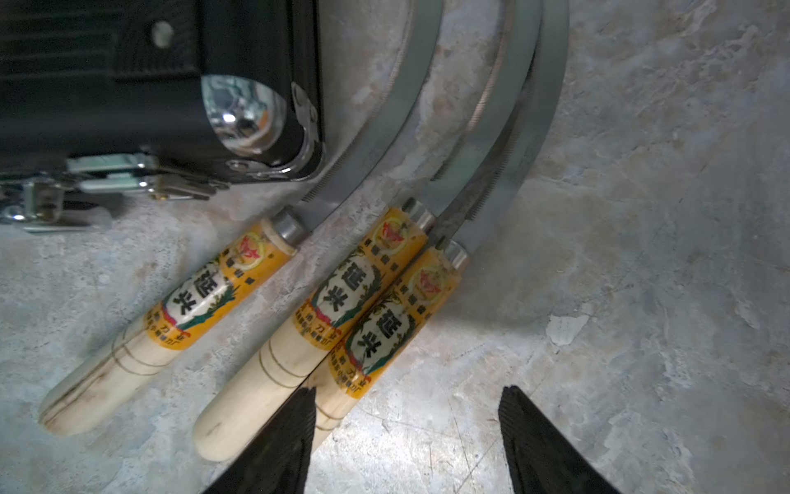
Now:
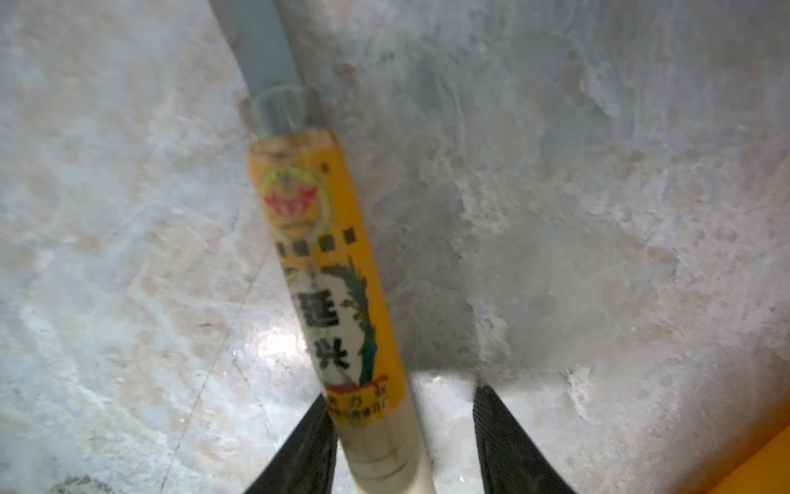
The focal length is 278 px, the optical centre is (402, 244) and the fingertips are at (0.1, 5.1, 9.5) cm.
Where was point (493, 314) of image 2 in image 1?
[682, 444]
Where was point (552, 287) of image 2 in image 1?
[723, 431]
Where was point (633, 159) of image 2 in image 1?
[771, 354]
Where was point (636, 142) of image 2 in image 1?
[772, 344]
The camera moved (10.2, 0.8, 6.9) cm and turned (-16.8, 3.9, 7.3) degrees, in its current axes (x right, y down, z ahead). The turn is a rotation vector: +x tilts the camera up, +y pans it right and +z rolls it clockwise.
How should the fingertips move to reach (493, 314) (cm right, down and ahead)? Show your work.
In image 1: (682, 444)
Lens distortion: small
Corrected for the turn = (682, 444) rotated by (16.8, -3.9, -7.3) degrees = (630, 304)
Shift in x = 630 − 493 = 137 px
Pixels from centre = 630 − 402 = 228 px
Depth = (focal length × move right − pixels from centre × move ahead) ÷ shift = (278 × 10.2 − 228 × 6.9) ÷ 137 = (2835.6 − 1573.2) ÷ 137 = 1262.4 ÷ 137 = 9.2 cm
Right of the camera = (x − centre x) × depth ÷ focal length = (493 − 402) × 9.2 ÷ 278 = 3.0 cm
Down from the camera = (y − centre y) × depth ÷ focal length = (314 − 244) × 9.2 ÷ 278 = 2.3 cm
Offset = (right, down, depth) − fingertips = (3.0, 2.3, 9.2) − (0.1, 5.1, 9.5) = (2.9, -2.8, -0.3) cm
If I closed now, would that point be between the fingertips? no
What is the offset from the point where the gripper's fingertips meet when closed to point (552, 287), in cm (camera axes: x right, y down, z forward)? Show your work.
In image 1: (723, 431)
Lens distortion: small
Corrected for the turn = (723, 431) rotated by (16.8, -3.9, -7.3) degrees = (663, 290)
Shift in x = 663 − 552 = 111 px
Pixels from centre = 663 − 402 = 261 px
Depth = (focal length × move right − pixels from centre × move ahead) ÷ shift = (278 × 10.2 − 261 × 6.9) ÷ 111 = (2835.6 − 1800.9) ÷ 111 = 1034.7 ÷ 111 = 9.3 cm
Right of the camera = (x − centre x) × depth ÷ focal length = (552 − 402) × 9.3 ÷ 278 = 5.0 cm
Down from the camera = (y − centre y) × depth ÷ focal length = (287 − 244) × 9.3 ÷ 278 = 1.4 cm
Offset = (right, down, depth) − fingertips = (5.0, 1.4, 9.3) − (0.1, 5.1, 9.5) = (4.9, -3.7, -0.2) cm
If I closed now, would that point be between the fingertips? no
